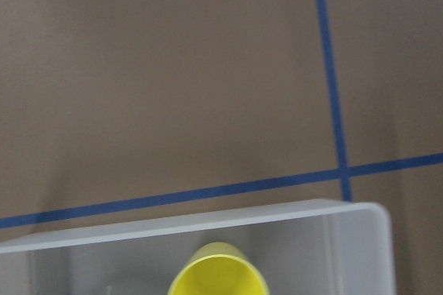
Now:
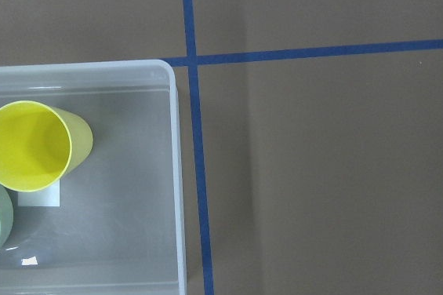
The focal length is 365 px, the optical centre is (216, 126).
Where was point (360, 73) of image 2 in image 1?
out of view
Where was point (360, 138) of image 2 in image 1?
out of view
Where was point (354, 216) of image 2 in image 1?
out of view
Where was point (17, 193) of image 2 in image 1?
out of view
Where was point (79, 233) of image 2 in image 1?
out of view
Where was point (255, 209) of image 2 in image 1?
out of view
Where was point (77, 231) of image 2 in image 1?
out of view
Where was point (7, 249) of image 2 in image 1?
out of view
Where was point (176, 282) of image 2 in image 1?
out of view
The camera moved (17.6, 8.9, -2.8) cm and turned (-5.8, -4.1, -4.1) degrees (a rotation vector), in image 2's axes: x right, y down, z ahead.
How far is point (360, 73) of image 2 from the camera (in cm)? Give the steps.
Same point in image 1: out of view, so can't triangulate
Estimated depth ≈ 38.4 cm
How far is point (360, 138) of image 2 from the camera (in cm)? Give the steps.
Same point in image 1: out of view, so can't triangulate
Estimated depth ≈ 38.6 cm
